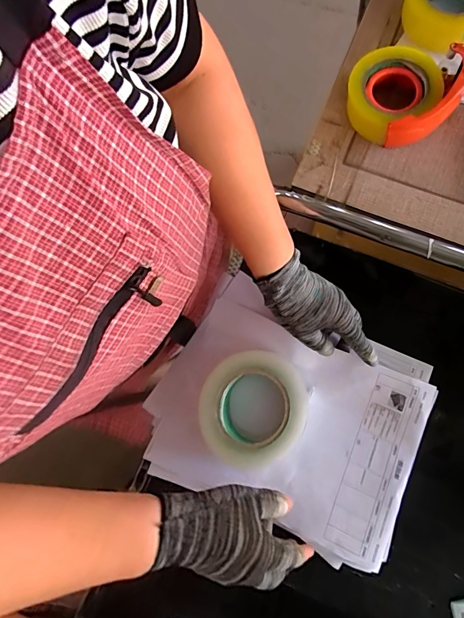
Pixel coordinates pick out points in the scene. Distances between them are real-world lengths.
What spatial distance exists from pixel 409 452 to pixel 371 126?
399mm

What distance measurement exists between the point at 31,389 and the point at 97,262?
81 millimetres

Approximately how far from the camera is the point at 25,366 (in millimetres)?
248

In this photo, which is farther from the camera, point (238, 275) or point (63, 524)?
point (238, 275)

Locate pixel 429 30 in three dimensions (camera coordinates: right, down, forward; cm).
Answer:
(26.5, -37.7, 41.2)

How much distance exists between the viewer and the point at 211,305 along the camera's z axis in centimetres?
52.9

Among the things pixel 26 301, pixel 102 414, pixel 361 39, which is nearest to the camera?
pixel 26 301

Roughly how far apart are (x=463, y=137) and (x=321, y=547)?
0.53m

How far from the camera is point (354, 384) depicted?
0.46 metres

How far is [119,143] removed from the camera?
22.5 cm

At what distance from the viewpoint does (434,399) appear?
430 millimetres

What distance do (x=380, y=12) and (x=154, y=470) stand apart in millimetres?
690

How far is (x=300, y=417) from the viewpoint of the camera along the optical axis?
1.456ft

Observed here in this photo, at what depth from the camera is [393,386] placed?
1.438 ft

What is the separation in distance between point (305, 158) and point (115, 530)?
437 millimetres

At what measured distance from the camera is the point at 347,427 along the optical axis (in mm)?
462

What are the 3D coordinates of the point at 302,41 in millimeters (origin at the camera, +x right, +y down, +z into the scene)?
(329, -1255, 1540)

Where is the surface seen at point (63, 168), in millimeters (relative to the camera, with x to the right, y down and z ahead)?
(-85, -77, 209)

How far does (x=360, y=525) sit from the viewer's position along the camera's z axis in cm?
43.7

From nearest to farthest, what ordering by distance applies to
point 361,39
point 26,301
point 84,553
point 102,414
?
point 26,301
point 84,553
point 361,39
point 102,414

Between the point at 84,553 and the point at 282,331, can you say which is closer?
the point at 84,553

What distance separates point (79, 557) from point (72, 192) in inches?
11.11

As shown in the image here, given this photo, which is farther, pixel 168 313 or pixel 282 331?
pixel 282 331
